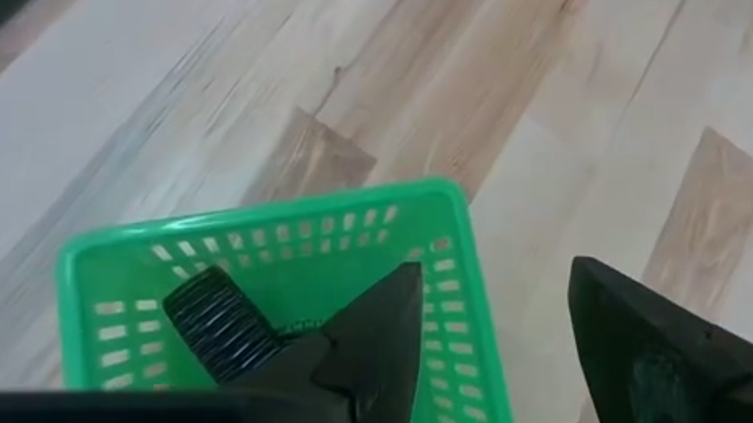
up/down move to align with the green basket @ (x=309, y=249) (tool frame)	Down: 3.1 cm.
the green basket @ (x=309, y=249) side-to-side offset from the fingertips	Left: 6.3 cm.
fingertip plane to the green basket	7.6 cm.
